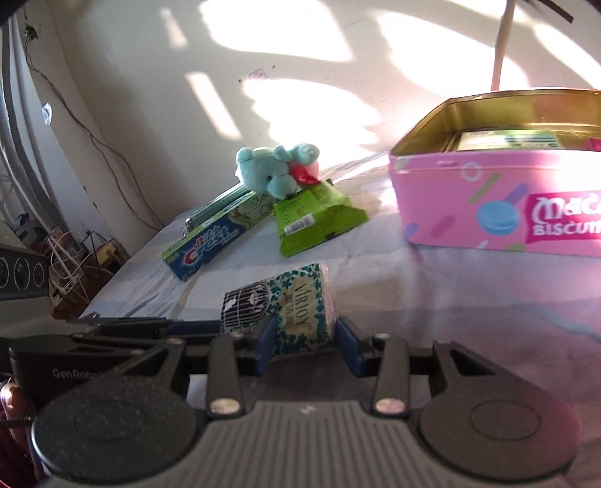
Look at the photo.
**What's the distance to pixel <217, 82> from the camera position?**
roughly 18.6 inches

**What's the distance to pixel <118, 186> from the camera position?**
roughly 28.3 inches

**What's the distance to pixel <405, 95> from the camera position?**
roughly 15.4 inches

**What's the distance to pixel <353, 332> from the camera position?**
roughly 4.4 inches

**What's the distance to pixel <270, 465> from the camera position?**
roughly 1.5 inches

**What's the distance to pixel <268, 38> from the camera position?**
roughly 15.1 inches

